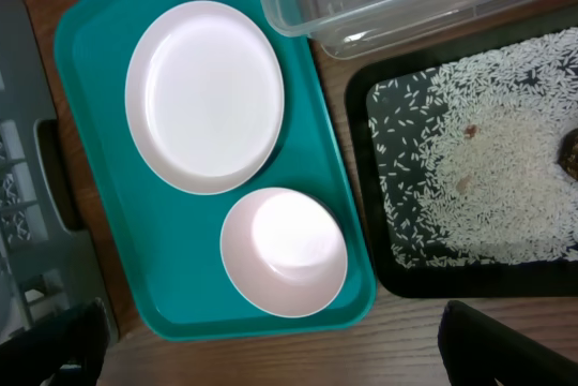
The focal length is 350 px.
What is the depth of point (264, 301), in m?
0.348
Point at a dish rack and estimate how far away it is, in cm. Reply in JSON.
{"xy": [0, 214], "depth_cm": 38.8}
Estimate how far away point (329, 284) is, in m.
0.326
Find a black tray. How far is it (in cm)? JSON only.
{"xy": [559, 278], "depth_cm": 26.1}
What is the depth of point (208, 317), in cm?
41.7
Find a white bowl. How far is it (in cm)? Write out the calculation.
Pixel: (283, 247)
Opposite edges: (284, 189), (284, 316)
Size in pixels = 316 - 189 = 127 px
Actual size ≈ 12.4 cm
Depth = focal length * actual size / size in pixels = 350 * 12.4 / 127 = 34.2 cm
